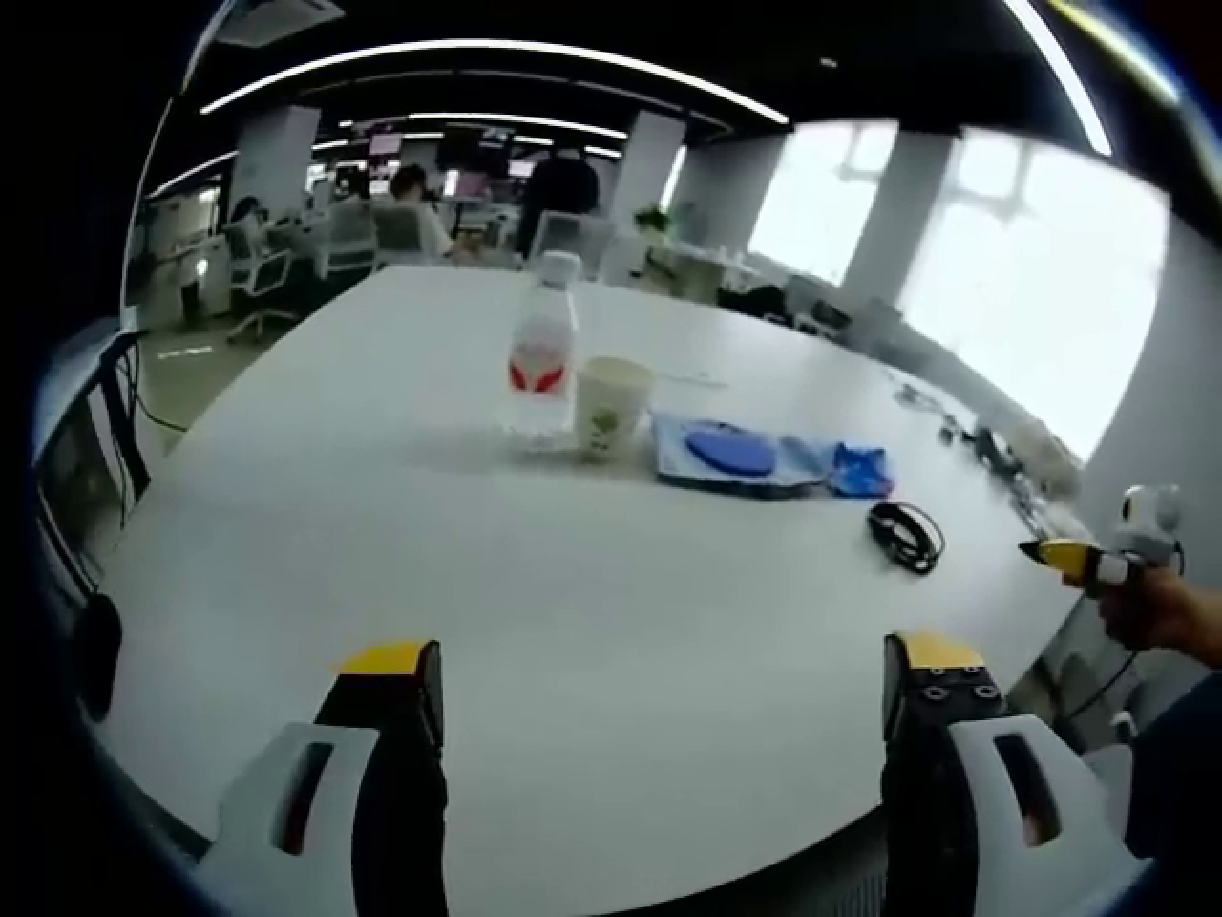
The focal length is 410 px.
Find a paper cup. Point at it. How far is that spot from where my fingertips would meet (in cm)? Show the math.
Where the fingertips would meet: at (643, 627), depth: about 12.4 cm
Paper cup: at (613, 386), depth: about 33.2 cm
Forward = object depth - fingertip depth = 33.2 - 12.4 = 20.8 cm
Right of the fingertips: about -2.9 cm
Down from the fingertips: about -12.0 cm
Total distance = sqrt(forward^2 + right^2 + down^2) = sqrt(20.8^2 + (-2.9)^2 + (-12.0)^2) = 24.2 cm
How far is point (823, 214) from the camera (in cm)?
295.7
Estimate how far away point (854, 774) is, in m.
0.182
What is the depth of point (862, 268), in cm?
264.0
